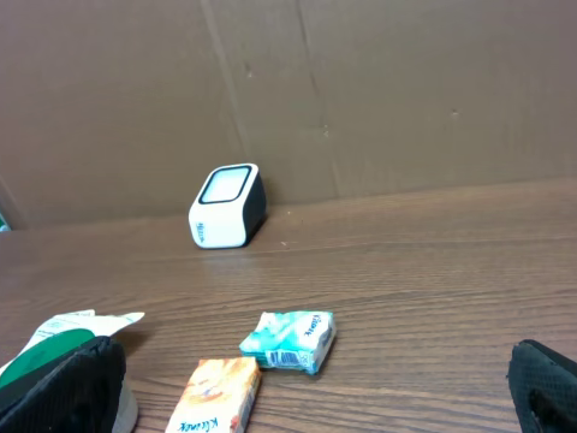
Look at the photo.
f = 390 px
Query: Lateral offset, tool tip to the teal packet at pixel (289, 340), in millimeters? Use signs: + is right.
Result: -31
Query: Advance the TCP 300 millimeters along its approach direction: would it remain short of the teal packet at pixel (289, 340)? True or false?
Result: False
